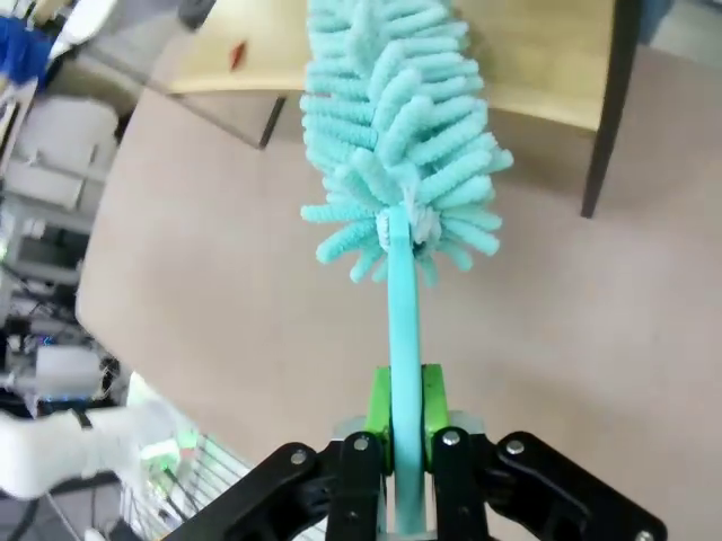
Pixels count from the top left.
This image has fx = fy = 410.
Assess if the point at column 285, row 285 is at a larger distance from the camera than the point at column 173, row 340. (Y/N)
N

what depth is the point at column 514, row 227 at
Depth: 34.8 cm.

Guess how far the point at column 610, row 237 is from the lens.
The point at column 610, row 237 sits about 30.7 cm away.

